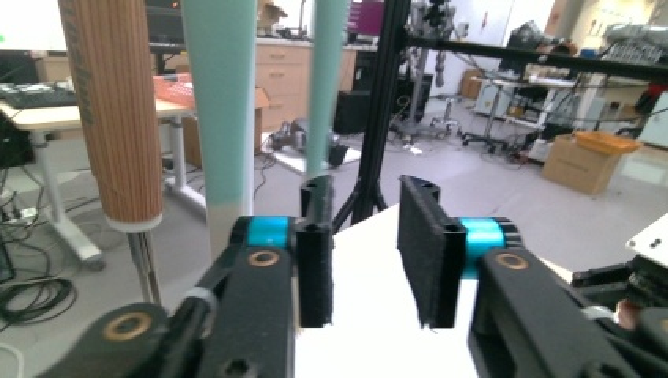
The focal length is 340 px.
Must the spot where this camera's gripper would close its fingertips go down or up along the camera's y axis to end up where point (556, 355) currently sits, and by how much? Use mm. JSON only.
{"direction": "down", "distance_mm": 17}

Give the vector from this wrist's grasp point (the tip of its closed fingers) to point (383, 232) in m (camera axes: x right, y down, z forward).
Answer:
(0.092, 0.084, 0.579)

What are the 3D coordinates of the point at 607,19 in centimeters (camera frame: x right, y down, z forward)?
(329.9, -201.7, 407.0)

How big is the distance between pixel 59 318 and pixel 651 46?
4228 mm

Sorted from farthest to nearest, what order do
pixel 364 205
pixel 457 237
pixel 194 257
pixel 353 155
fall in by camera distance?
pixel 353 155 → pixel 364 205 → pixel 194 257 → pixel 457 237

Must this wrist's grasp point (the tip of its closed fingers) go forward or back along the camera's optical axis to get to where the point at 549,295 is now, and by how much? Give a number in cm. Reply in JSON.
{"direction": "back", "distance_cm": 5.3}

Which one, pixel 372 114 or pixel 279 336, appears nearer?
pixel 279 336

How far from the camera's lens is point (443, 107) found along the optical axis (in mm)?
4333

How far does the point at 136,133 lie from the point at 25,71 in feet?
5.565

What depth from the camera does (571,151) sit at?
2744mm

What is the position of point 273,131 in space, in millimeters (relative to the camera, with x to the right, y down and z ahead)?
(-527, -494, 3020)

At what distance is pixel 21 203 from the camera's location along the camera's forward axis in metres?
1.652

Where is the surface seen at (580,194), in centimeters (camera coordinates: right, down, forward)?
(197.0, 5.8, 269.1)

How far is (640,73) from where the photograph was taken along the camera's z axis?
888mm

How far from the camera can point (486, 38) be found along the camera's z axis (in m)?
4.583

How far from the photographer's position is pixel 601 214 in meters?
2.389

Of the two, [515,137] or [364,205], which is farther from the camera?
[515,137]

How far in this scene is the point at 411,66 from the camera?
12.048ft

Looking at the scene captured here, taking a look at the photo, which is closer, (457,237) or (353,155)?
(457,237)

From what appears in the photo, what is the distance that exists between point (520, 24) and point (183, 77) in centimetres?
450.2

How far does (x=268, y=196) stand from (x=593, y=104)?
2977 mm

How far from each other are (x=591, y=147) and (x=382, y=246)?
2.779 metres

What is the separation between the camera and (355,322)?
1.535 feet

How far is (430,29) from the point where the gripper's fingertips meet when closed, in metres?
1.308

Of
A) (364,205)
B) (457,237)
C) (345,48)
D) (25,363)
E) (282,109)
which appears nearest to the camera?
(457,237)

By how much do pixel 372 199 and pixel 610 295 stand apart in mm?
1257

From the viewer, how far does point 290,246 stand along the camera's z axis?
81mm
